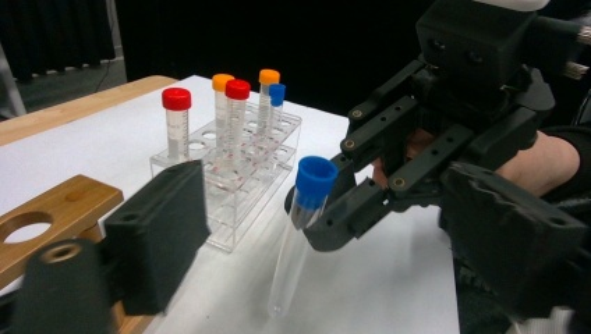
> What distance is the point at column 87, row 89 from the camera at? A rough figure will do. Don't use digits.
One thousand nine hundred thirty-three millimetres.
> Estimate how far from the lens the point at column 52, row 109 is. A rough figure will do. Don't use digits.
Four hundred sixty-eight millimetres.
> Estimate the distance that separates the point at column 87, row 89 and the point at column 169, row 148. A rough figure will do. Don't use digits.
Two thousand one hundred forty-eight millimetres.
